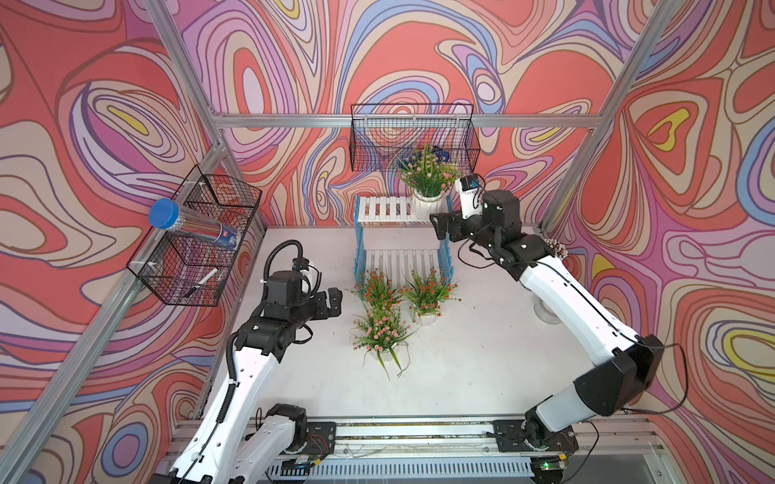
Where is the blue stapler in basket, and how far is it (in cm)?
(441, 155), 87.2 cm
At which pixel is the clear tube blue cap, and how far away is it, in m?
(165, 213), 0.638 m
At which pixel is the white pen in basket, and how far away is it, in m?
(214, 271), 0.763 m
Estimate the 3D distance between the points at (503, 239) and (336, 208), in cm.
78.0
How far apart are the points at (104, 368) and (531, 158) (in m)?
1.282
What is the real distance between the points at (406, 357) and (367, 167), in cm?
65.8
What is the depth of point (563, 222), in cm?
114.6
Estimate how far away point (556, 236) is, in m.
1.198
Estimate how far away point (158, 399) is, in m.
0.710
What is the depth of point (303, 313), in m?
0.620
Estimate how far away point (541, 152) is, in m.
1.021
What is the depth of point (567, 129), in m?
0.955
